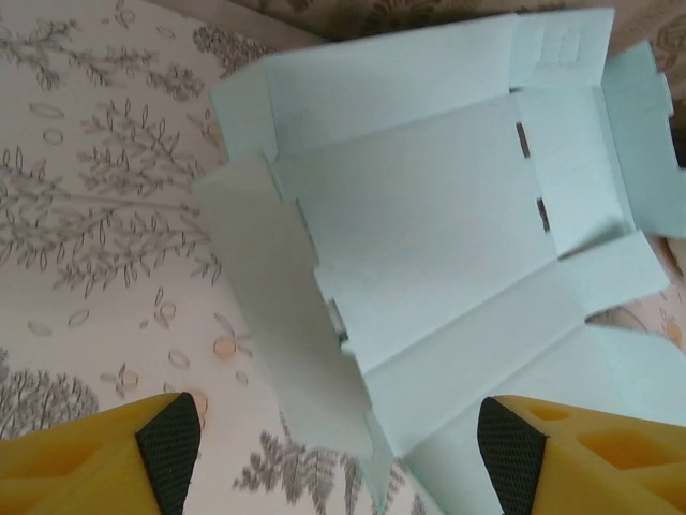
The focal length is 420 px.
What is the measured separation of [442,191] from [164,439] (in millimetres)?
172

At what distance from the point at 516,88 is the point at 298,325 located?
0.188 meters

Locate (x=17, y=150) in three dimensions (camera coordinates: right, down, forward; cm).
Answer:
(-12.6, -4.1, 15.8)

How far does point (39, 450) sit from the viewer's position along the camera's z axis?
0.224 ft

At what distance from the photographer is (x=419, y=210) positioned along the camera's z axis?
0.687 feet

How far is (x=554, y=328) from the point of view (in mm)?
236

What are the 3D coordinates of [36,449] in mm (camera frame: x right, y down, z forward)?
(-51, 31, 68)

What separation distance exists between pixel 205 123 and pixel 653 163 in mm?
217

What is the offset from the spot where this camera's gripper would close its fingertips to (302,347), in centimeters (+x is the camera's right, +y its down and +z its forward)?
(-1.5, -0.7, 3.7)

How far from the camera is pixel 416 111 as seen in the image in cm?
20.0

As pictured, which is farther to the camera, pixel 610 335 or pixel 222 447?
pixel 610 335

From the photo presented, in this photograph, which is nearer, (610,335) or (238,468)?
(238,468)

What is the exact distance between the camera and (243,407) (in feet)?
0.547

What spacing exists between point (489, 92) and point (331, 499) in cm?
21.1

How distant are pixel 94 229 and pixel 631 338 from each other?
0.277 m

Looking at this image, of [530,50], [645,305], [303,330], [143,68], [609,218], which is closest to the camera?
[303,330]

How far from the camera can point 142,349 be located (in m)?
0.158

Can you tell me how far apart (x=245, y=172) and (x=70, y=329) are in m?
0.094

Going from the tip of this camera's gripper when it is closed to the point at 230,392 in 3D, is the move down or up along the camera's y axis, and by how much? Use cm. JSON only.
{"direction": "down", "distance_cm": 1.9}

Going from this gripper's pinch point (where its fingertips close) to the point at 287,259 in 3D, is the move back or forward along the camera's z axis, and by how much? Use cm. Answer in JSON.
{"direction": "forward", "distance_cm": 2.6}

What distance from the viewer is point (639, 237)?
8.89 inches

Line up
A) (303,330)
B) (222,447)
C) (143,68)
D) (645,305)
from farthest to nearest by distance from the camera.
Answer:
1. (645,305)
2. (143,68)
3. (222,447)
4. (303,330)

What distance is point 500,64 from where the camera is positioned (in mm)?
209

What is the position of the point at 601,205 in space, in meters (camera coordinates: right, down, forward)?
(0.144, -0.030, 0.233)

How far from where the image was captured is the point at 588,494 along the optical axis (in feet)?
0.215

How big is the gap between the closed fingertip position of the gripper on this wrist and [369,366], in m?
0.098

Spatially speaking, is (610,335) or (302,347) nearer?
(302,347)
